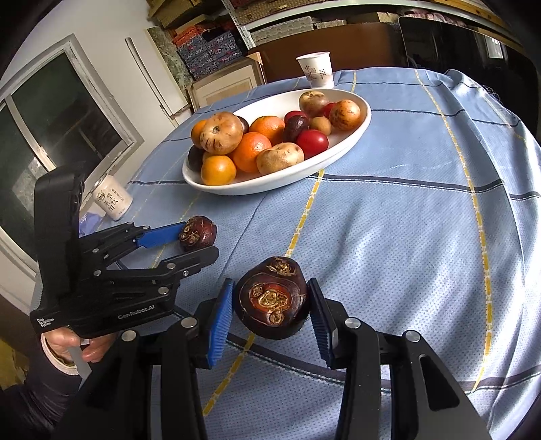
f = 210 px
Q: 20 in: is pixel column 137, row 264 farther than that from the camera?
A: No
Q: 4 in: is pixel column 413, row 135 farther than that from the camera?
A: Yes
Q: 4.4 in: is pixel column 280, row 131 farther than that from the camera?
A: Yes
